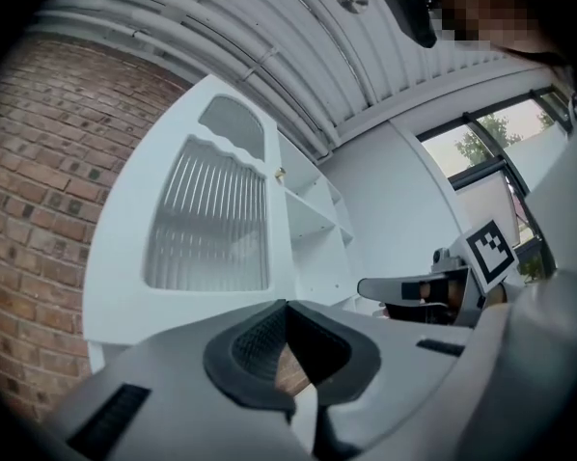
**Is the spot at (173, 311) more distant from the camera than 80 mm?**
Yes.

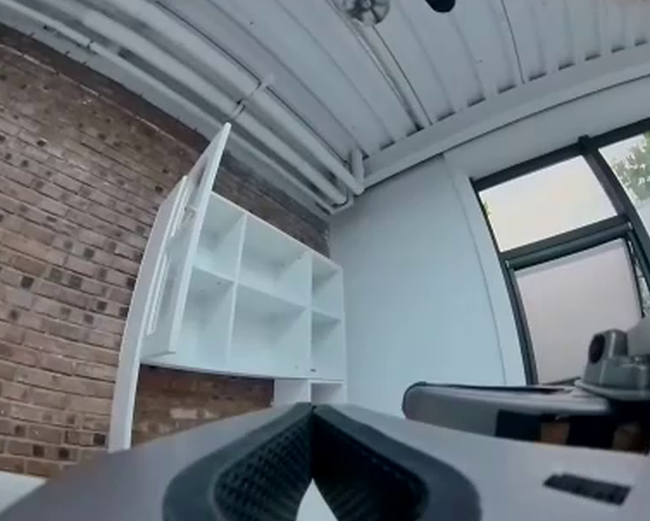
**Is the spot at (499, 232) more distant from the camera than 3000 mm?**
No.

